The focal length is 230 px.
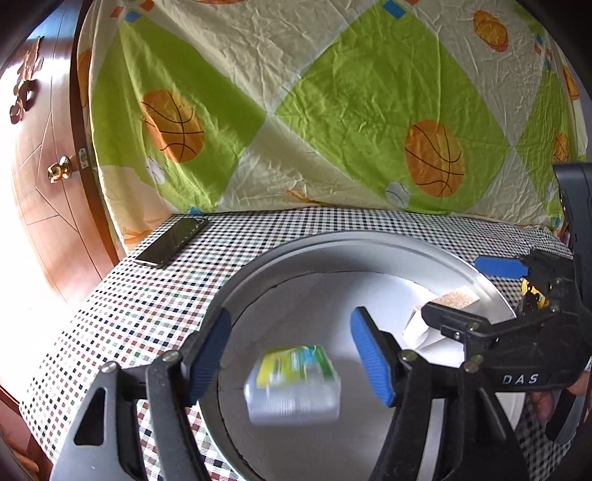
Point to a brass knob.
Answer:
(59, 172)

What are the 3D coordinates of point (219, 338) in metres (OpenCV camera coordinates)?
(-0.031, 0.038, 0.092)

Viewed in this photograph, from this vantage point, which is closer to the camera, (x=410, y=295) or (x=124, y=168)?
(x=410, y=295)

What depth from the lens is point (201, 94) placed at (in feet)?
1.045

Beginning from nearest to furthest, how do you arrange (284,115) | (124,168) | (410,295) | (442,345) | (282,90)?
(442,345)
(410,295)
(282,90)
(284,115)
(124,168)

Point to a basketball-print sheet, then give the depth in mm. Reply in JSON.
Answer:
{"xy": [333, 111], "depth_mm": 326}

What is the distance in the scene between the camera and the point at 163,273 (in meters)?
0.304

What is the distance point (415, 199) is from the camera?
418 mm

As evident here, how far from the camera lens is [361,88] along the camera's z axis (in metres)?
0.294

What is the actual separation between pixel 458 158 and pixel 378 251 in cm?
31.5

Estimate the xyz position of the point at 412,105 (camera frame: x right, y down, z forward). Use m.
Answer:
(0.219, -0.263, 0.294)

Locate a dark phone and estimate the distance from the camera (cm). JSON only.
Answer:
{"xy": [172, 241], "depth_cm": 37.3}

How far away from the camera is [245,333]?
202mm

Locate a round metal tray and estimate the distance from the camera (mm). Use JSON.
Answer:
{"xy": [259, 274], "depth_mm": 222}

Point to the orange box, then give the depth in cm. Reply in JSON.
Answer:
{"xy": [457, 298], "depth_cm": 17.3}

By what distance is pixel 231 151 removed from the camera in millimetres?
388

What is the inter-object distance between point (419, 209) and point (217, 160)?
1.423 feet

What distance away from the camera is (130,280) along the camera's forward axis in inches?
11.42

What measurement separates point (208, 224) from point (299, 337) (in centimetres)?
32.0

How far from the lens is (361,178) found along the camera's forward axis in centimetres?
41.0

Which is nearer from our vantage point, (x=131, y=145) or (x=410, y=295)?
(x=410, y=295)

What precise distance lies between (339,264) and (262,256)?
0.329 feet
